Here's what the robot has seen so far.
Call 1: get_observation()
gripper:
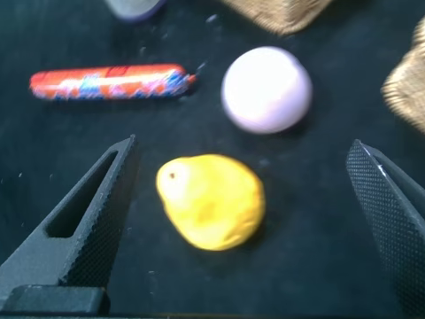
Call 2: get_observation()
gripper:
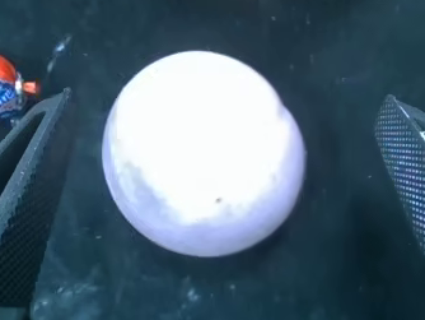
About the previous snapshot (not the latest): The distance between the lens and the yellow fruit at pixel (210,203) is 176 millimeters.
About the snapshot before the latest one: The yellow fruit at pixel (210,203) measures 69 millimeters across.
